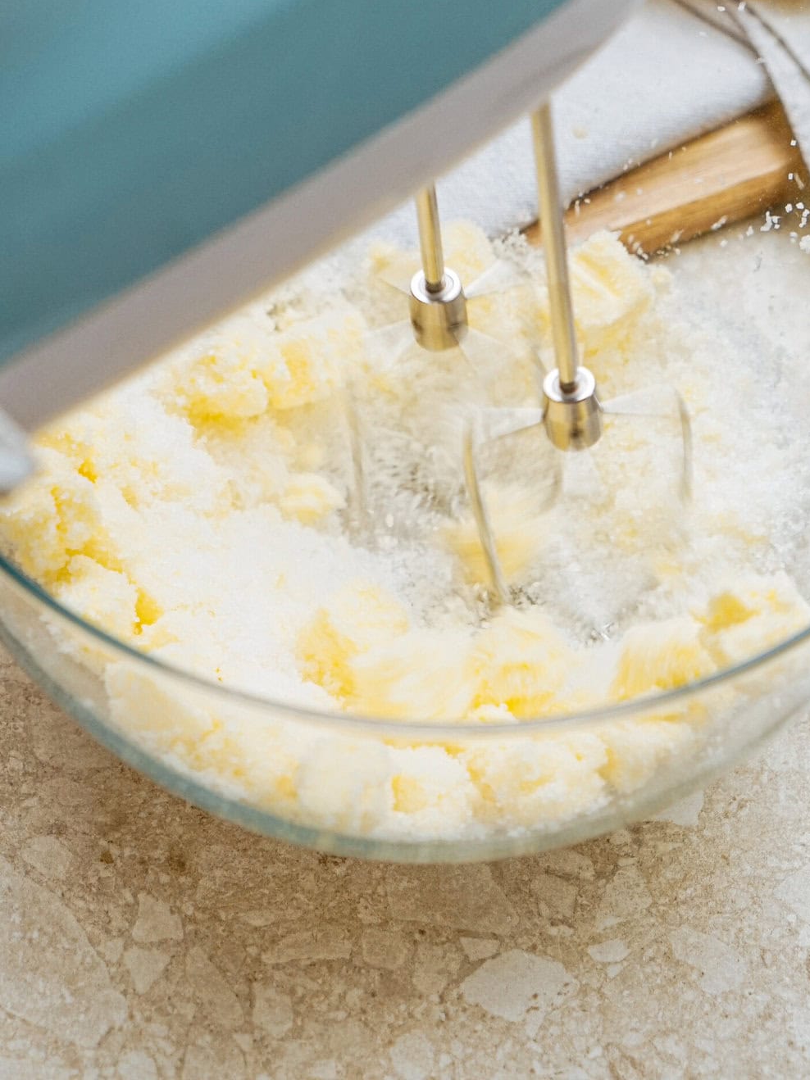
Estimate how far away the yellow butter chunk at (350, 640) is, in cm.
66.4
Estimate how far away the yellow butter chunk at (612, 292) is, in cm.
73.1
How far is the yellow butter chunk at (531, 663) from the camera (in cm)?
65.8
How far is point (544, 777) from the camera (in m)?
0.625
